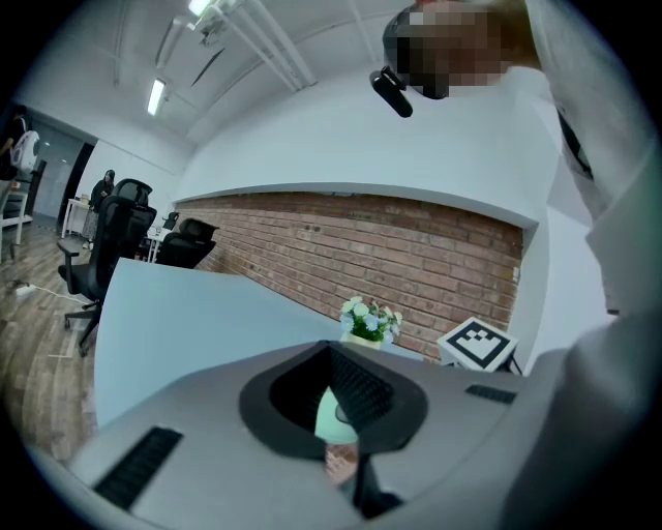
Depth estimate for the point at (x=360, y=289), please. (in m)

about 0.729 m

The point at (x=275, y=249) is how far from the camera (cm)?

about 99.5 cm

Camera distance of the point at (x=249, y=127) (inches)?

about 52.6 in

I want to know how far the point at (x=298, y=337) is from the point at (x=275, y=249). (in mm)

about 675 mm

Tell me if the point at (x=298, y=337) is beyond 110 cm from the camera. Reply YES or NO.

NO

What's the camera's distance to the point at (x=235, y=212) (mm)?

about 1301 mm

